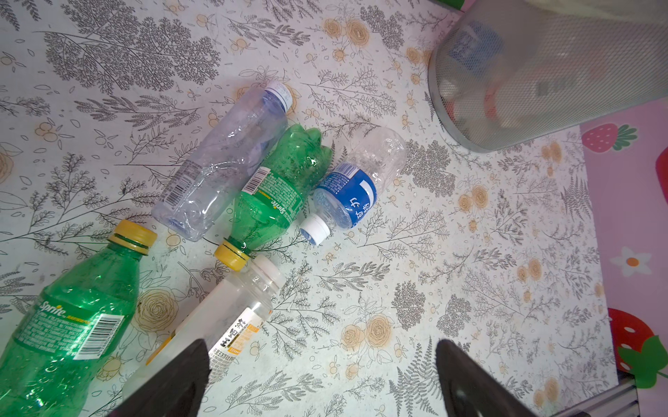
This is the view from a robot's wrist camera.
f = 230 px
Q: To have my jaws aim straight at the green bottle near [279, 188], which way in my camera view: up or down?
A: up
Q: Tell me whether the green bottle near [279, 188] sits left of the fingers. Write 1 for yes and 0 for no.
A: 1
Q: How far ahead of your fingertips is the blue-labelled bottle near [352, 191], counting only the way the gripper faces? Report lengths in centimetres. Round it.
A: 18
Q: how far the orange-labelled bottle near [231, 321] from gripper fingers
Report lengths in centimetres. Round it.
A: 14
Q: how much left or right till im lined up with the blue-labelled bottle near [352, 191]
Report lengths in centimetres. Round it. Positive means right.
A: +3
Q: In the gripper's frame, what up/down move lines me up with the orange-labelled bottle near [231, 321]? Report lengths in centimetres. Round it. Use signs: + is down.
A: +8
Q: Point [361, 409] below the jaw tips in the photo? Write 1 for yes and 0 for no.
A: 1
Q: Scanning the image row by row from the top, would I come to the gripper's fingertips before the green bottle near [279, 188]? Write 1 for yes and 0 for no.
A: 0
